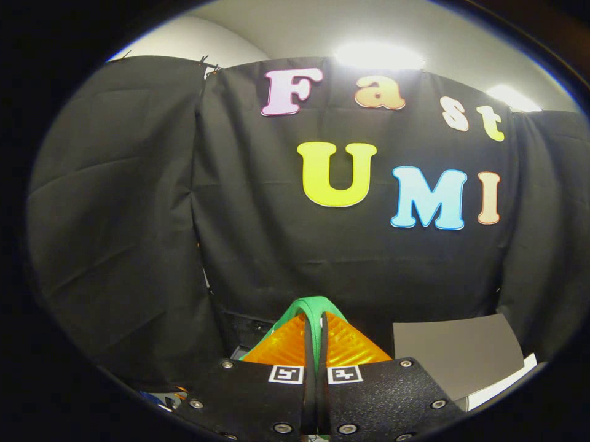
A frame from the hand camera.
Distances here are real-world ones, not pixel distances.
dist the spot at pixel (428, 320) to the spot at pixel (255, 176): 123.1 cm
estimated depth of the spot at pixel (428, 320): 80.9 cm
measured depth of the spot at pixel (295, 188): 81.8 cm
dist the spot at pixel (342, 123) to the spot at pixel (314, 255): 67.0 cm
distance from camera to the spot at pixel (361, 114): 71.1 cm
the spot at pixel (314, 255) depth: 86.7 cm
